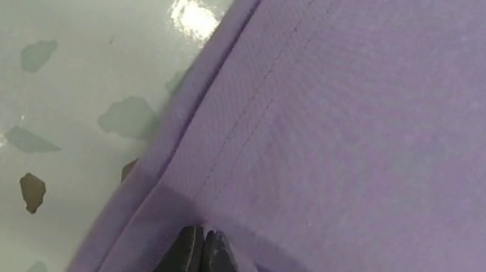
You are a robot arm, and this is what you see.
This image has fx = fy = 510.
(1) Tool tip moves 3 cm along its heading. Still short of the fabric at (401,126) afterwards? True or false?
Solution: true
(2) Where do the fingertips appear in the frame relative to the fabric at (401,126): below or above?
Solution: below
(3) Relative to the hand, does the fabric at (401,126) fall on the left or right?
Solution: right
